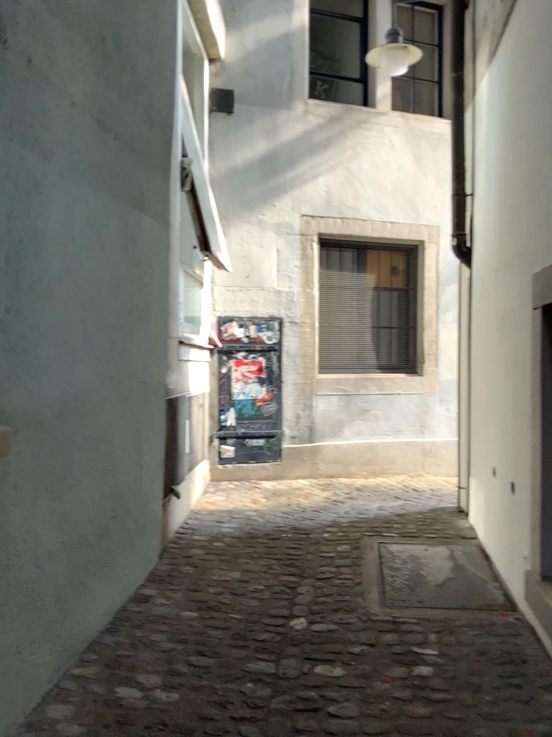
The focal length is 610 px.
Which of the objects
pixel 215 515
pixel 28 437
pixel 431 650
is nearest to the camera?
pixel 28 437

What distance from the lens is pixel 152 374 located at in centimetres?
335

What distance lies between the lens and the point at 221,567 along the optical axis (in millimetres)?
3428

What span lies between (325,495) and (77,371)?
9.30ft

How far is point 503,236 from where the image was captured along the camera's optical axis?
3.25 meters

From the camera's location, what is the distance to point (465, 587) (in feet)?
10.2

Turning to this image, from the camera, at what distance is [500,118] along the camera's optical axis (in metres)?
3.33

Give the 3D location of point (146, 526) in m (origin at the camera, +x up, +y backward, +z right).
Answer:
(-0.86, -3.28, -0.70)

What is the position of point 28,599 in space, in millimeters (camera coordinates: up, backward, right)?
(-806, -2111, -862)

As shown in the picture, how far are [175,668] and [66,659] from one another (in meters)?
0.42

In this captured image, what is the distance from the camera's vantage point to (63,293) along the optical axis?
92.0 inches

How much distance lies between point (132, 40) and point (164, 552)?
2.74 m

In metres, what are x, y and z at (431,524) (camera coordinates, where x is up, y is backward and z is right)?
(-1.07, -4.14, 1.05)

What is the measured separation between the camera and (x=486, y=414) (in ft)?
12.2

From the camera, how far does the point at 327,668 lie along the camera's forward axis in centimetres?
244

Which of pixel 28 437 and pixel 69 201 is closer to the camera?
pixel 28 437

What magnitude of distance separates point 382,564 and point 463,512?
1.16 metres

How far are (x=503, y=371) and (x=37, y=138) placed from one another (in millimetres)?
2412

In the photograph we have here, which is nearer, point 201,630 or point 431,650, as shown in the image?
point 431,650

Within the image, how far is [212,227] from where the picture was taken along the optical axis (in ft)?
14.8

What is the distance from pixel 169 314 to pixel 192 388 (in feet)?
3.16

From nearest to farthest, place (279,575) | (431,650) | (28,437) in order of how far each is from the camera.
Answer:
1. (28,437)
2. (431,650)
3. (279,575)

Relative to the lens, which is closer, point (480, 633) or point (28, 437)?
point (28, 437)
